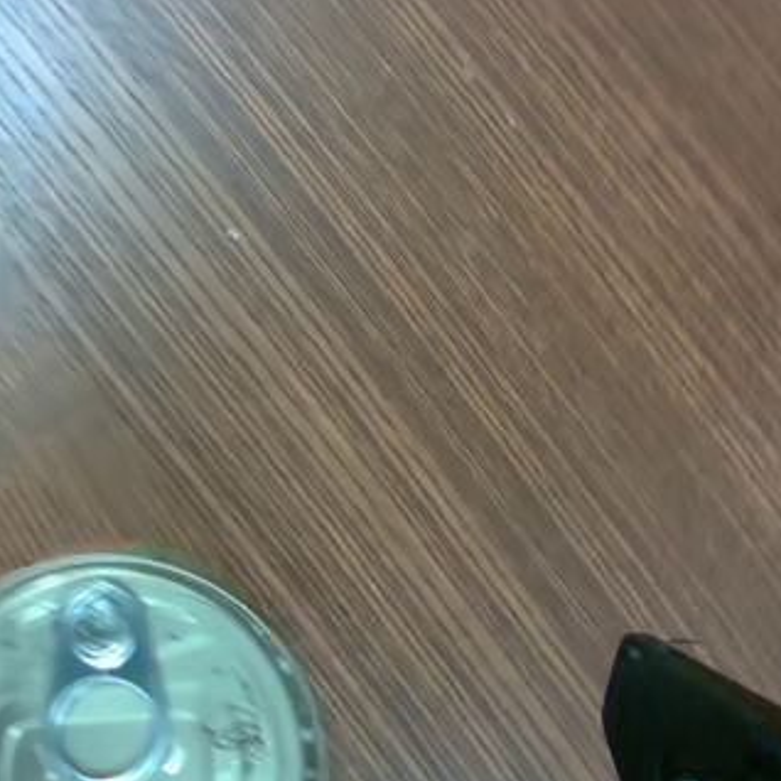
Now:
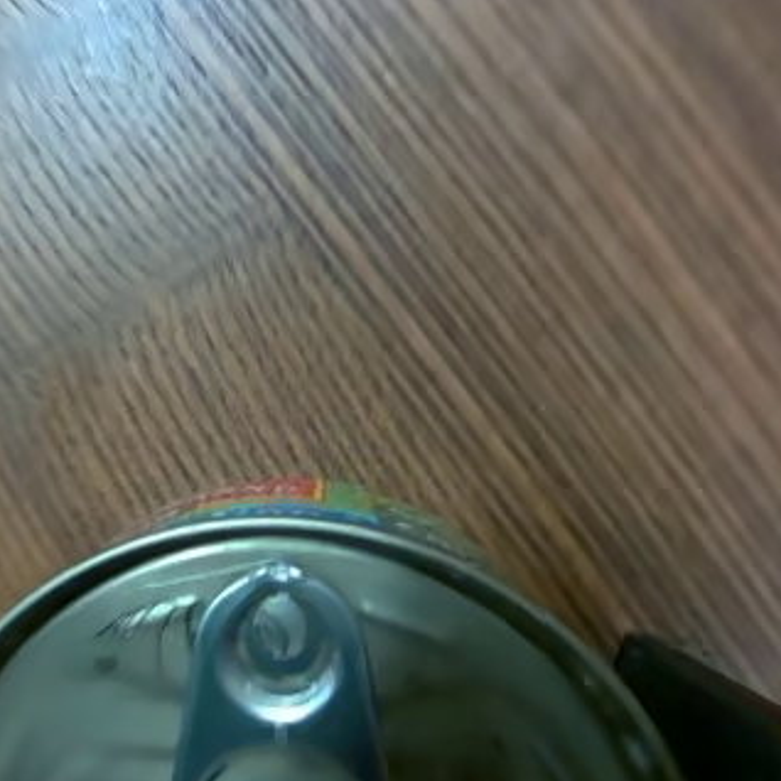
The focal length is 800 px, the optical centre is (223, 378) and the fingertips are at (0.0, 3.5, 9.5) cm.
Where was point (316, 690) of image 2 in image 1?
[120, 648]
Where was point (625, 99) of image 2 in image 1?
[285, 319]
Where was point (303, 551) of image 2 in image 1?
[112, 573]
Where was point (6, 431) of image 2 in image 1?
out of view
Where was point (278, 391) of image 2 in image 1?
[96, 492]
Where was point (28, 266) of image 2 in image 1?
out of view
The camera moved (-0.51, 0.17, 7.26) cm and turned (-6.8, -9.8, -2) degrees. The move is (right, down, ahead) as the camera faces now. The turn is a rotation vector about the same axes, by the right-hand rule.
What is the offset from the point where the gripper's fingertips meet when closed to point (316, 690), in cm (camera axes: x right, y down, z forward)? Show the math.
Same point in image 1: (120, 648)
Lens distortion: small
With the camera's turn undone = (120, 648) rotated by (6.8, 9.8, 2) degrees = (251, 543)
Shift in y = 543 - 690 = -147 px
Pixels from centre = 543 - 378 = 165 px
Depth = (focal length · move down - pixels from centre · move ahead) / shift = (800 · 0.17 - 165 · 7.26) / (-147) = (136 - 1197.9) / (-147) = -1061.9 / (-147) = 7.2 cm
Right of the camera = (x - centre x) · depth / focal length = (316 - 223) · 7.2 / 800 = 0.8 cm
Down from the camera = (y - centre y) · depth / focal length = (690 - 378) · 7.2 / 800 = 2.8 cm
From the fingertips = (right, down, depth) - fingertips = (0.8, 2.8, 7.2) - (0.0, 3.5, 9.5) = (0.8, -0.7, -2.3) cm
Between the fingers? maybe
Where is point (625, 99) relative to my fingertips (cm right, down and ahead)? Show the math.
Same point in image 1: (285, 319)
Lens distortion: small
With the camera's turn undone = (285, 319) rotated by (6.8, 9.8, 2) degrees = (432, 224)
Shift in x = 432 - 625 = -193 px
Pixels from centre = 432 - 223 = 209 px
Depth = (focal length · move right - pixels from centre · move ahead) / shift = (800 · (-0.51) - 209 · 7.26) / (-193) = (-408 - 1517.34) / (-193) = -1925.34 / (-193) = 10.0 cm
Right of the camera = (x - centre x) · depth / focal length = (625 - 223) · 10.0 / 800 = 5.0 cm
Down from the camera = (y - centre y) · depth / focal length = (99 - 378) · 10.0 / 800 = -3.5 cm
From the fingertips = (right, down, depth) - fingertips = (5.0, -3.5, 10.0) - (0.0, 3.5, 9.5) = (5.0, -7.0, 0.5) cm
Between the fingers? no
